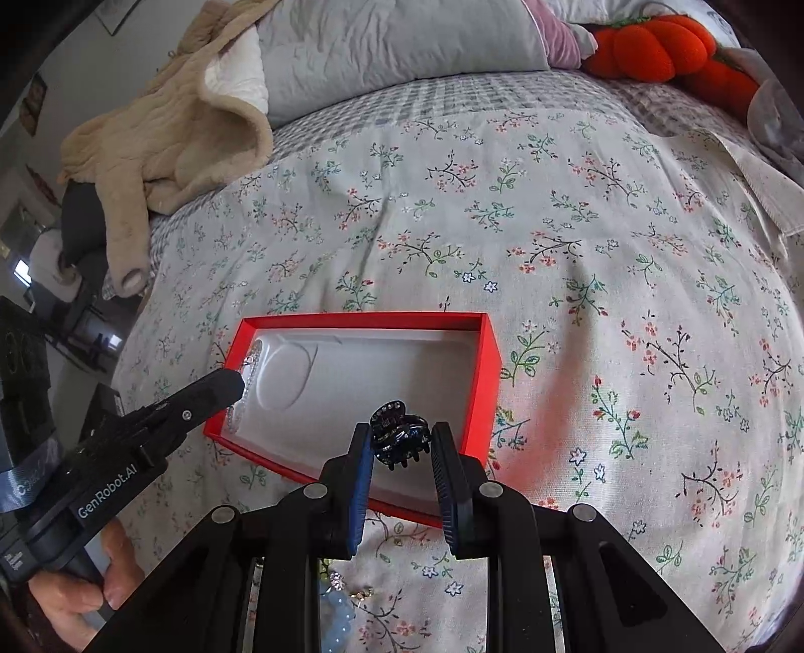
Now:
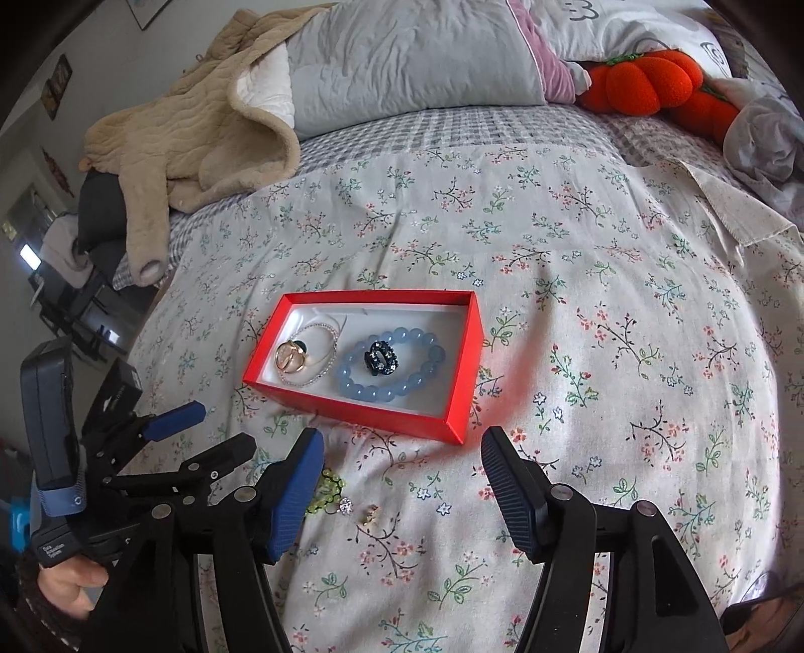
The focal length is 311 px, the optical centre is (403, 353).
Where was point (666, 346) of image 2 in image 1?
[722, 367]
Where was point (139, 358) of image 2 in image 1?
[121, 380]
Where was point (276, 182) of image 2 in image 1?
[247, 173]
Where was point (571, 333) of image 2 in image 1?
[615, 357]
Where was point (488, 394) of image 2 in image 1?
[509, 446]
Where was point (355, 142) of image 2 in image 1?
[334, 120]
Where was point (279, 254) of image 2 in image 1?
[253, 257]
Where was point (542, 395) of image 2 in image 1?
[581, 451]
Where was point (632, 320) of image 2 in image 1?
[685, 335]
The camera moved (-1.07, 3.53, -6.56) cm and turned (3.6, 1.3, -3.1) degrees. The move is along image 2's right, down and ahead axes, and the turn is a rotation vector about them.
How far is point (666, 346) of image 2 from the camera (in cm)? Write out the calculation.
In image 1: (722, 367)
Lens distortion: too large to triangulate
Estimated depth ≈ 19.2 cm
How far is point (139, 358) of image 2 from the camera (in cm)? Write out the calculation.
In image 1: (121, 380)
Lens distortion: too large to triangulate
Estimated depth ≈ 42.7 cm
